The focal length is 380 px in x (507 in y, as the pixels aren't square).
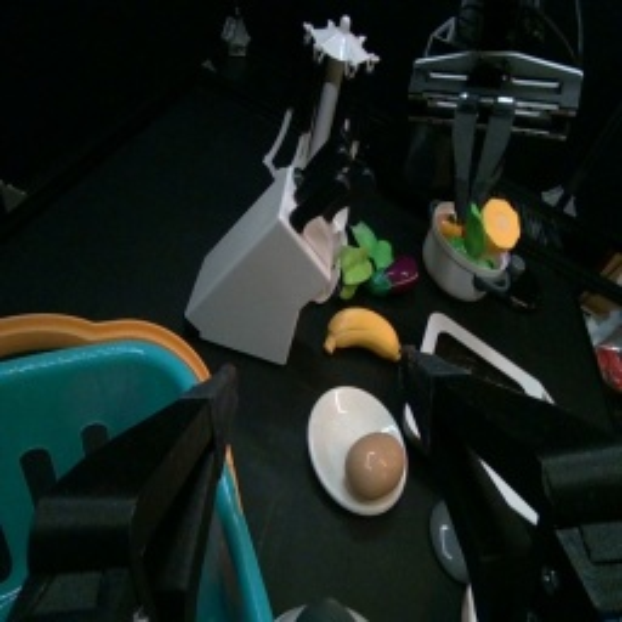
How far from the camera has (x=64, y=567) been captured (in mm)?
68

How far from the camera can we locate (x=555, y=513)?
71mm

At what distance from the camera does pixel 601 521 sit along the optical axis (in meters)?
0.072

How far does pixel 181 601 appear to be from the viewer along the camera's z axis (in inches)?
3.82

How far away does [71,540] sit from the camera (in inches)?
2.69

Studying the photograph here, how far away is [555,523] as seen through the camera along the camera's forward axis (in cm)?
7.2

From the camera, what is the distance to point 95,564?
0.068 meters

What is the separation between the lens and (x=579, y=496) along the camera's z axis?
0.072 metres

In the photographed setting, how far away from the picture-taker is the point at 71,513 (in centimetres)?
7.0
